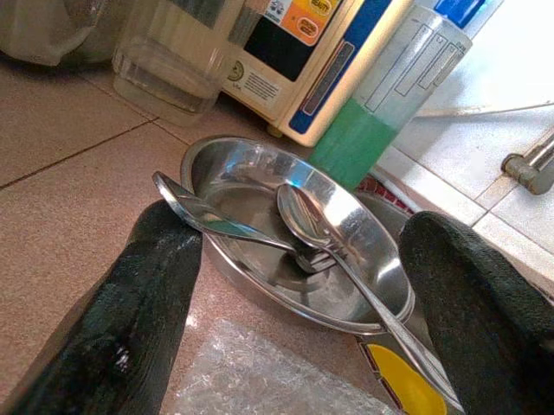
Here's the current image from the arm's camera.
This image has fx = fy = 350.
Question: How much depth separates the surface at [355, 399] from the surface at [48, 177]?
Answer: 24 mm

Question: How far does the camera sit from the surface at [37, 245]?
Answer: 144 mm

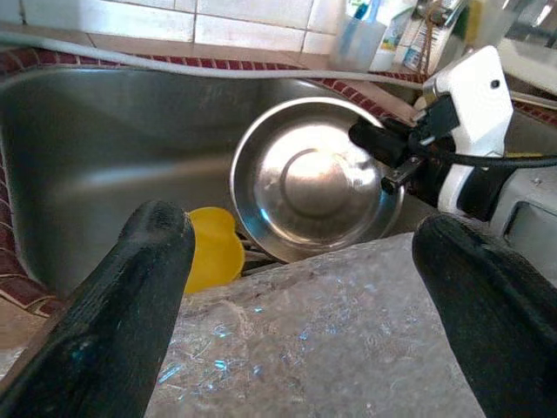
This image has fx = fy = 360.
Question: How much depth separates the surface at [318, 326] from the steel bowl at [305, 188]?
Answer: 200 mm

Question: How far does the camera sit from the surface at [478, 17]?
Answer: 653 mm

